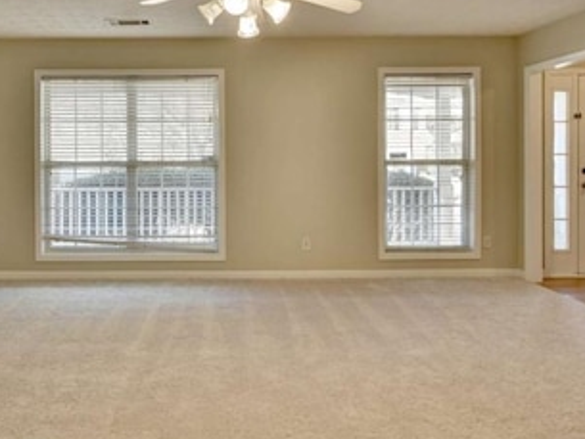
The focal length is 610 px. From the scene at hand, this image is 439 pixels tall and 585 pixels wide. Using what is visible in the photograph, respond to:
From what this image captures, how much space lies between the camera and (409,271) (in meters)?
6.26

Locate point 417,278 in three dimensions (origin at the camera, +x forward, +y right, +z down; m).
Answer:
(6.16, 1.21, 0.56)

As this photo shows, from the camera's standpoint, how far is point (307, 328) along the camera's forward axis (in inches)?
174

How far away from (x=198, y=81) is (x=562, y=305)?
12.5 feet

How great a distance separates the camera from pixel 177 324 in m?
4.48

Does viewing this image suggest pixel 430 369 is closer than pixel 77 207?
Yes

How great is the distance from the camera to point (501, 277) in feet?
20.7

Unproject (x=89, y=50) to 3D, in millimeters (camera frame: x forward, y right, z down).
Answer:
(5821, -2032, -1685)

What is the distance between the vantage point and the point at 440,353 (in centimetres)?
394

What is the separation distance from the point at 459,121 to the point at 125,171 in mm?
3406

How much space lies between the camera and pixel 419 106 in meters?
6.19

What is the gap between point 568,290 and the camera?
5.86 meters

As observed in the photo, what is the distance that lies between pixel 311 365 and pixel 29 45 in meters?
4.29

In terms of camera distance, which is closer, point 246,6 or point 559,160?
point 246,6

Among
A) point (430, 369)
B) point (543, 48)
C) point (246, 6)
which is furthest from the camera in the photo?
point (543, 48)

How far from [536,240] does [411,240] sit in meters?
1.19

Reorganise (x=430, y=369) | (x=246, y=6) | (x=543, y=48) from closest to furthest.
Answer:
(x=246, y=6) → (x=430, y=369) → (x=543, y=48)

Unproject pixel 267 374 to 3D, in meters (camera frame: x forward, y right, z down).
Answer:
(3.50, -0.15, 0.86)

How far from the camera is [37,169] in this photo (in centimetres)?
588

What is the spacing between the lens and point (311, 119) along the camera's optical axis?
6.03 meters

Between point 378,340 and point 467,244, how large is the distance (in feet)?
8.31

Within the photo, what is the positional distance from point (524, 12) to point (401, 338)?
2.90 m
